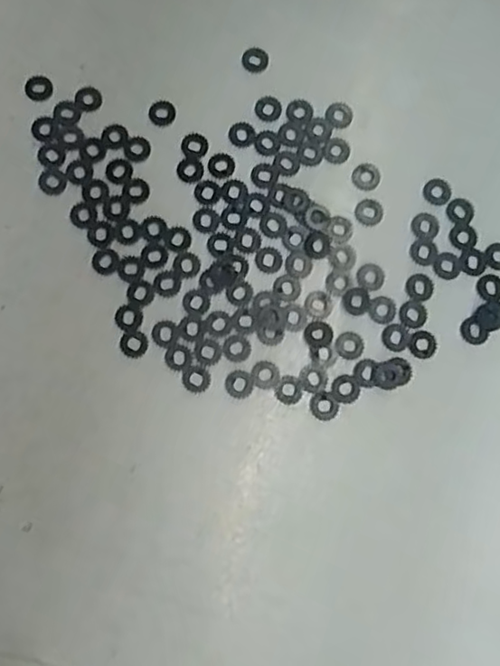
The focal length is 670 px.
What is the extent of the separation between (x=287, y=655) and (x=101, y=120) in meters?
0.209

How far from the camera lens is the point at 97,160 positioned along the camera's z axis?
0.850 ft

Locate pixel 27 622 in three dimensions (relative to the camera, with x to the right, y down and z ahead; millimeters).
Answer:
(-78, 100, 244)

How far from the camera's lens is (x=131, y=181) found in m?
0.258

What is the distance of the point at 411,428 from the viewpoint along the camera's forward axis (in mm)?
256

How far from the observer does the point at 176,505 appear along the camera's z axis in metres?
0.250

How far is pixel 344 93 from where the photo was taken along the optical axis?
0.863 ft

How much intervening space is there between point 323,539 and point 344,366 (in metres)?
0.062

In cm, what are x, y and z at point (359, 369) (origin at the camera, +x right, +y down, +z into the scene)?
(4.1, 1.2, 25.6)

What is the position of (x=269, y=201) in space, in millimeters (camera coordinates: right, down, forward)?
(8, -52, 259)

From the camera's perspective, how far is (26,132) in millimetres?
255

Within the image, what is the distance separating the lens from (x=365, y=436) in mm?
255

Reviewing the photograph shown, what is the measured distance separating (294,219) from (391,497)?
0.357 feet

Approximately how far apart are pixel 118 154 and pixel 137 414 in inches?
3.98

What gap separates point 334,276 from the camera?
0.848 feet

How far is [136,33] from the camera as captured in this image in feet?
0.865

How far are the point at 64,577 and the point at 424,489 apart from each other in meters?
0.133

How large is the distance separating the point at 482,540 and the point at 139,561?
123 millimetres
